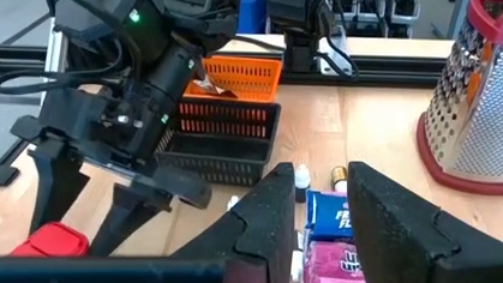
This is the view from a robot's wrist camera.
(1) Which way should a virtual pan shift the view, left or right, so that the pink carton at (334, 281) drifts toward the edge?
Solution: left
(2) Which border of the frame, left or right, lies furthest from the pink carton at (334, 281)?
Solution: left
